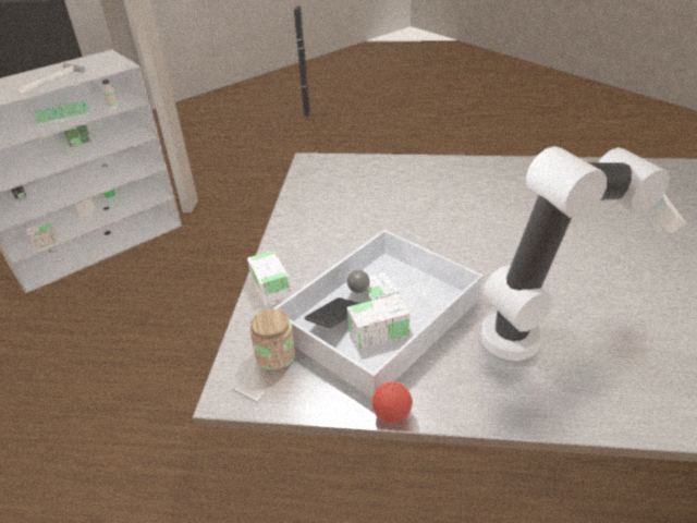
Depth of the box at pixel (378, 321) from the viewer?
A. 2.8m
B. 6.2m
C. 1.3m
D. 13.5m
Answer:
C. 1.3m
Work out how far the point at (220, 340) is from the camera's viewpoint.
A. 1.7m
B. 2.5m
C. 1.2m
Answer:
B. 2.5m
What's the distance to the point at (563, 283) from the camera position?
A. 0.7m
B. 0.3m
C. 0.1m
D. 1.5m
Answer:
D. 1.5m
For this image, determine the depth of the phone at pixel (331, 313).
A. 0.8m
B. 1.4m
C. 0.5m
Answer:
B. 1.4m
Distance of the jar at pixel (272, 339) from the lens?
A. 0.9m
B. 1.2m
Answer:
B. 1.2m
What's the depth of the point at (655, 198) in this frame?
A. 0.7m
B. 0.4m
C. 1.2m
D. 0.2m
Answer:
C. 1.2m
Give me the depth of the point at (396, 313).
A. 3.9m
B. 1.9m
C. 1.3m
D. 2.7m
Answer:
C. 1.3m
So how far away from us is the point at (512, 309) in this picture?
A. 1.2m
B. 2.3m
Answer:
A. 1.2m
